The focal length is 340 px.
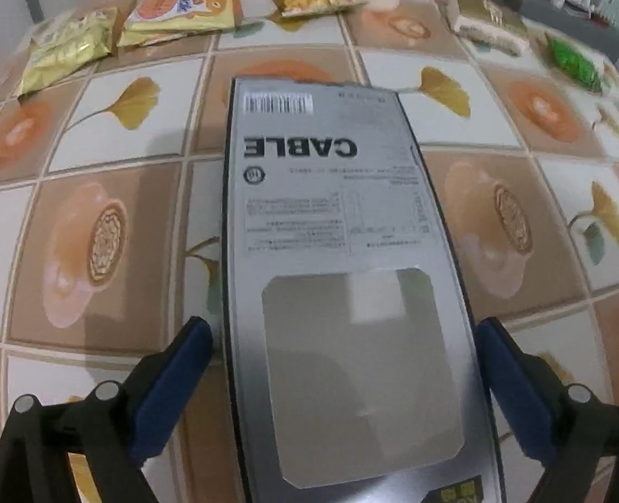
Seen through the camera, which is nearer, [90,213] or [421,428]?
[421,428]

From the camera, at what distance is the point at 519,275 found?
0.458ft

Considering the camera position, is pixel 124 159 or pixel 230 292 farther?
pixel 124 159

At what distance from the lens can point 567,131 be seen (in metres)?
0.191

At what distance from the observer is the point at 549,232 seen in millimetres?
151

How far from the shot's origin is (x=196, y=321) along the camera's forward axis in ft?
0.349

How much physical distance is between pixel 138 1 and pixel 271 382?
0.325 m

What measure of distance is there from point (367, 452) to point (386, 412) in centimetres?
1.3

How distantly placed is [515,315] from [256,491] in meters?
0.127

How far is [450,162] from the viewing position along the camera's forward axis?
0.166 m

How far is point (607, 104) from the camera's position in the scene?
225 mm

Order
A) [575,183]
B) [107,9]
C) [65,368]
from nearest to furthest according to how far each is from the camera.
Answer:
1. [65,368]
2. [575,183]
3. [107,9]

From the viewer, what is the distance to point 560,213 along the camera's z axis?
157 millimetres

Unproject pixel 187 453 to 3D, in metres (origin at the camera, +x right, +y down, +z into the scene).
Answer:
(-0.047, 0.075, 0.105)

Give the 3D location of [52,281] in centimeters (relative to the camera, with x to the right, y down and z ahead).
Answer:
(-12.5, 1.6, 12.8)

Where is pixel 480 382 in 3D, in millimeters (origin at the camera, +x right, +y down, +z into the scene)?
(54, 43, 93)

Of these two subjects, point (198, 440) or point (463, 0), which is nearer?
point (198, 440)

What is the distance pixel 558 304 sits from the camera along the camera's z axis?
13.4 cm

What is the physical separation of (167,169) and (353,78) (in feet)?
0.410

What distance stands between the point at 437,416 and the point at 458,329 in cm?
2.9

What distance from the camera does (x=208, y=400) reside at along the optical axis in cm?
11.4

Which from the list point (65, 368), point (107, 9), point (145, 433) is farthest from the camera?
point (107, 9)

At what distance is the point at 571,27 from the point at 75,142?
115.5cm
